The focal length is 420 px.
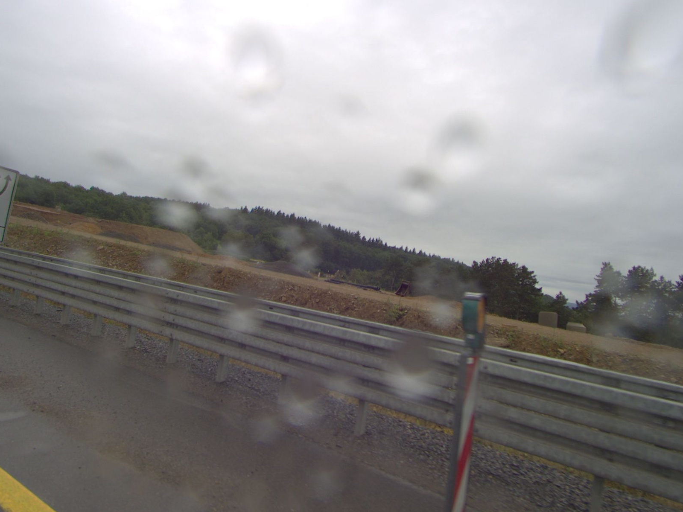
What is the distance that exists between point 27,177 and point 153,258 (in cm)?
784

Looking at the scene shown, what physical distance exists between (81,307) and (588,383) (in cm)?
1012

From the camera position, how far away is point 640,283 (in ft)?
233

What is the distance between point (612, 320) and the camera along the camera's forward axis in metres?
73.6

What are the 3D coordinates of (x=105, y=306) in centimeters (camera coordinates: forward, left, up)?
(653, 374, -77)

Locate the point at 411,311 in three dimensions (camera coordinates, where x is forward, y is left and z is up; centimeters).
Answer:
(1265, -209, -161)

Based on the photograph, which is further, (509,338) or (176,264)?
(176,264)

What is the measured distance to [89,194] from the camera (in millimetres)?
12456

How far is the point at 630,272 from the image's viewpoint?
241 feet

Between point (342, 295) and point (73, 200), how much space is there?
8647mm

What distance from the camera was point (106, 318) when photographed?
6308 mm

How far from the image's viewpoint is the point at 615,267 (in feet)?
247

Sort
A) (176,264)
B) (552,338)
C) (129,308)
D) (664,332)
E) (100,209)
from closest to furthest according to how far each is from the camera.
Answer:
(129,308)
(552,338)
(100,209)
(176,264)
(664,332)

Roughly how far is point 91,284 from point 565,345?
10255 millimetres

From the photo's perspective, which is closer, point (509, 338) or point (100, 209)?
point (509, 338)

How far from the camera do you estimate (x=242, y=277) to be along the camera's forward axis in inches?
636

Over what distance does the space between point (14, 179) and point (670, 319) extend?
83.2m

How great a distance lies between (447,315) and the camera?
12.2 m

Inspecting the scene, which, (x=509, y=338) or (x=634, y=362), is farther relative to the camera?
(x=509, y=338)

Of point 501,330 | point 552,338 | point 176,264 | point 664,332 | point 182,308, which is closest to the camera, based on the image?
point 182,308

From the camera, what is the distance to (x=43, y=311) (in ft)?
25.6

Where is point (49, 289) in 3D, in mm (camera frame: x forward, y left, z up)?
(7486, 5332, -597)

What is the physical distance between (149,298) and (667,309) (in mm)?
80228
